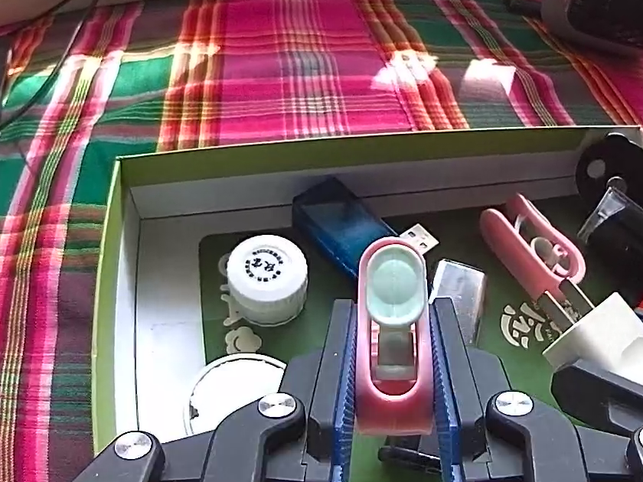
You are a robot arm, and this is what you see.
[request] How wide is the white cap from the gripper's point of view? Use a full sentence.
[reply] For the white cap, the width is 2.7 cm.
[request] Say which is nearer to the lens: the green tray or the pink clip. Use a full sentence.
[reply] Of the green tray and the pink clip, the camera is closer to the pink clip.
[request] How far away does the white cap sit from the point where this was shot? Use a full sentence.
[reply] The z-distance from the camera to the white cap is 14.8 cm.
